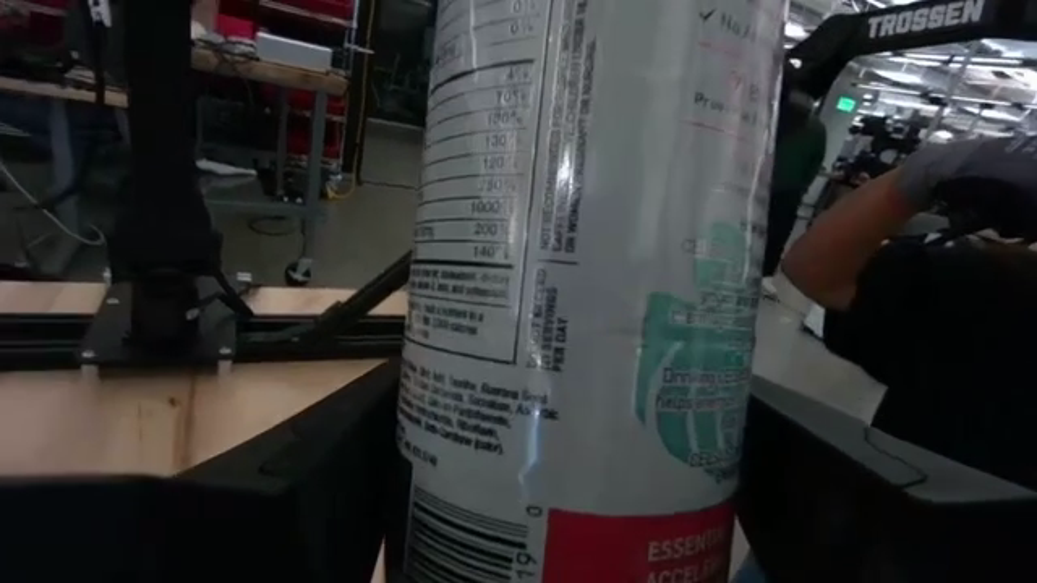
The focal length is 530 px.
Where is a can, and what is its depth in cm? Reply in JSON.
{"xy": [592, 221], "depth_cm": 7.2}
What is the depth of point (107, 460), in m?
0.397
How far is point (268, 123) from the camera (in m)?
3.178
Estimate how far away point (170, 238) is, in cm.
46.0
